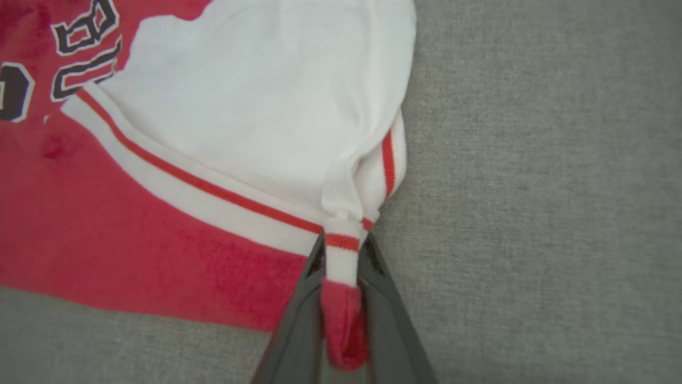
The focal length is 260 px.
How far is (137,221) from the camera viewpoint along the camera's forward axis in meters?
0.106

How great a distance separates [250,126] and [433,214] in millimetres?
77

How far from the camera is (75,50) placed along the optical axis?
13.8 cm

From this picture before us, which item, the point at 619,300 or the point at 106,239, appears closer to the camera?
the point at 619,300

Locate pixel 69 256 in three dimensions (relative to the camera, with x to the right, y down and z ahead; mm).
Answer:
(-116, 19, 108)

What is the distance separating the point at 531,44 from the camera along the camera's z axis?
10.5cm

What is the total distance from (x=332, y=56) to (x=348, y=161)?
50 mm

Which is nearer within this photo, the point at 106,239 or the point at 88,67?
the point at 106,239

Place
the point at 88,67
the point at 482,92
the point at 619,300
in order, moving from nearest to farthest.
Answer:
the point at 619,300 < the point at 482,92 < the point at 88,67

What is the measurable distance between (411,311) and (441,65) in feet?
0.324

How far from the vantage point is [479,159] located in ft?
0.317

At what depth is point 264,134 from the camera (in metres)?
0.101

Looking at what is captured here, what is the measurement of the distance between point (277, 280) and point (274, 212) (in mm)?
24

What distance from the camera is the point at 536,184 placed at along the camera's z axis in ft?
0.301

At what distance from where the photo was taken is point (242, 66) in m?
0.110

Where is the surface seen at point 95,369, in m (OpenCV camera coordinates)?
(-0.103, 0.066, 0.104)

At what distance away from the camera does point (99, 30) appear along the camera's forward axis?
0.443ft

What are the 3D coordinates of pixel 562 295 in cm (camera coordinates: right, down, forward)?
(7.3, 2.7, 8.3)

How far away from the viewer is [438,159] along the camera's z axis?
0.099m

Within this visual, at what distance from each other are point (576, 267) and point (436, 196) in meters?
0.051

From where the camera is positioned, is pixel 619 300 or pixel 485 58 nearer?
pixel 619 300

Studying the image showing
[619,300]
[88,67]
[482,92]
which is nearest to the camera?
[619,300]

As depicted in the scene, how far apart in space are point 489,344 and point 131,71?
0.181 meters
